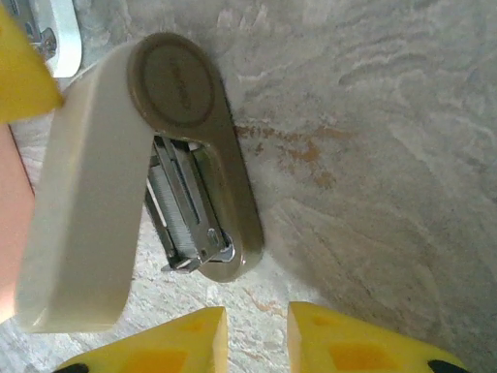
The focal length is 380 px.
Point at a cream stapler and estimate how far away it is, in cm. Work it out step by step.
Location: (142, 132)
Opposite edges: (36, 207), (240, 151)
Size in the image = √((240 − 36)² + (207 − 151)²) = 212 px
Physical size ≈ 4.8 cm
Distance = focal length × physical size ÷ size in the image = 380 × 4.8 ÷ 212 = 8.6 cm
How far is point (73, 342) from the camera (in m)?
0.230
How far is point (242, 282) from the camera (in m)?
0.114
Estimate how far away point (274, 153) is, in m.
0.094
